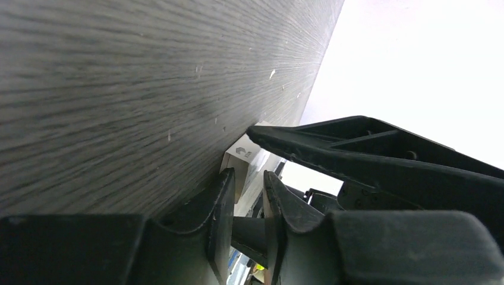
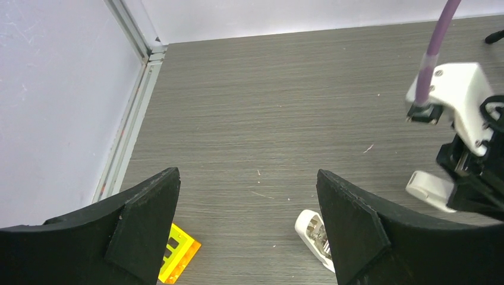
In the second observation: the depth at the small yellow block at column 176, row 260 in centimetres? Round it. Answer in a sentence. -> I'd say 34 centimetres.
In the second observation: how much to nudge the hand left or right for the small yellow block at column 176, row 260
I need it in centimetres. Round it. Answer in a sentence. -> It comes to 10 centimetres to the left.
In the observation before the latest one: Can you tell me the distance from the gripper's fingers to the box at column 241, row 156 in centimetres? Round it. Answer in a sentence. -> It measures 1 centimetre.
